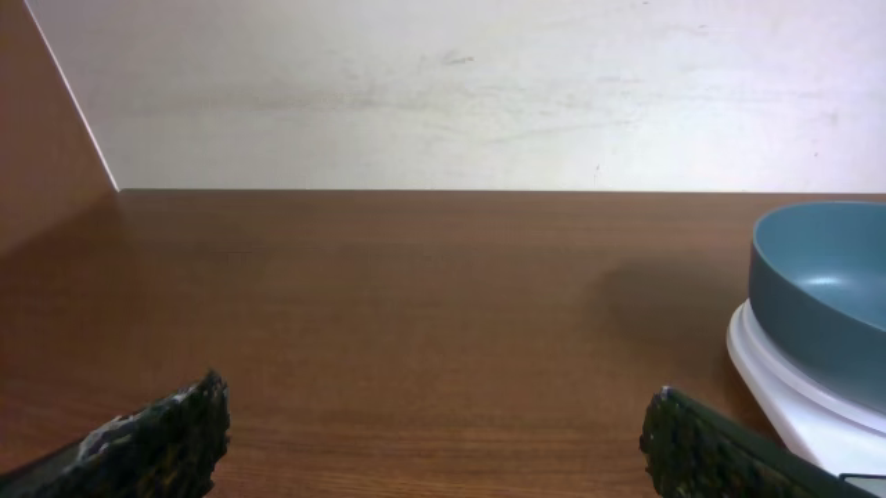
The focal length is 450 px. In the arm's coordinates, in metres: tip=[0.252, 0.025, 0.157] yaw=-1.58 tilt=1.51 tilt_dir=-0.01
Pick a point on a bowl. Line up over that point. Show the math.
Bowl: at (813, 257)
Where the gripper would land: below the picture
Gap right in the picture ≈ 0.270 m
Gap up in the picture ≈ 0.217 m
Picture right, in the arm's axes = (cos(yaw), sin(yaw)) = (cos(-1.58), sin(-1.58)) = (-0.009, -1.000)
Picture up, in the arm's axes = (-sin(yaw), cos(yaw)) = (1.000, -0.009)
Move = gap right × picture right + gap up × picture up = 0.270 × (-0.009, -1.000) + 0.217 × (1.000, -0.009) = (0.215, -0.272) m
Target = tip + move = (0.252, 0.025) + (0.215, -0.272) = (0.467, -0.247) m
Length of the move = √(0.215² + (-0.272)²) = 0.347 m
Already lined up (within 0.02 m)? 0.347 ≥ 0.02, so no
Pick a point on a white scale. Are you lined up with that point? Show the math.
White scale: at (832, 429)
Where the gripper would land: below the picture
Gap right in the picture ≈ 0.215 m
Gap up in the picture ≈ 0.102 m
Picture right, in the arm's axes = (cos(yaw), sin(yaw)) = (cos(-1.58), sin(-1.58)) = (-0.009, -1.000)
Picture up, in the arm's axes = (-sin(yaw), cos(yaw)) = (1.000, -0.009)
Move = gap right × picture right + gap up × picture up = 0.215 × (-0.009, -1.000) + 0.102 × (1.000, -0.009) = (0.100, -0.216) m
Target = tip + move = (0.252, 0.025) + (0.100, -0.216) = (0.352, -0.191) m
Length of the move = √(0.100² + (-0.216)²) = 0.238 m
Lined up (within 0.02 m)? 0.238 ≥ 0.02, so no
